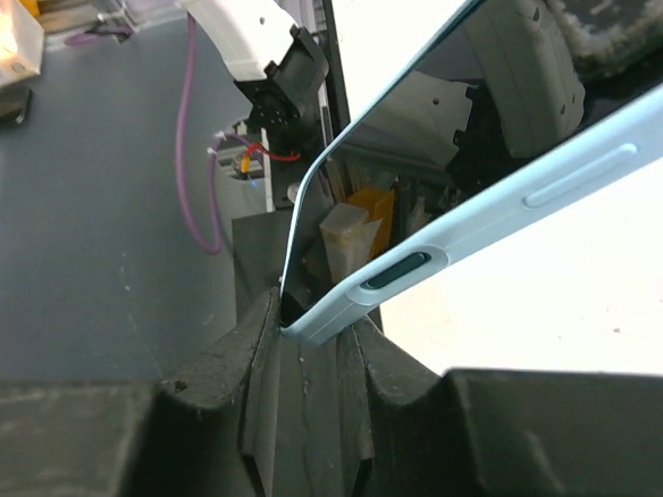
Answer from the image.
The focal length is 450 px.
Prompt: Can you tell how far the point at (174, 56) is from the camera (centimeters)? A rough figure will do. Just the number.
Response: 65

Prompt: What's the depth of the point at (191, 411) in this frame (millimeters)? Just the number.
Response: 34

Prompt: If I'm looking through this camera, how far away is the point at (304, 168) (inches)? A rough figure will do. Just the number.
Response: 21

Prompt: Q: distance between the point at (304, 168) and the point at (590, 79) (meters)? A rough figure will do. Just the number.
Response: 0.47

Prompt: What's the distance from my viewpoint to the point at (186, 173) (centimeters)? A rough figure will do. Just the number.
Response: 58

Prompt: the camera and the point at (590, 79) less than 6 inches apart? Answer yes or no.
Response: yes

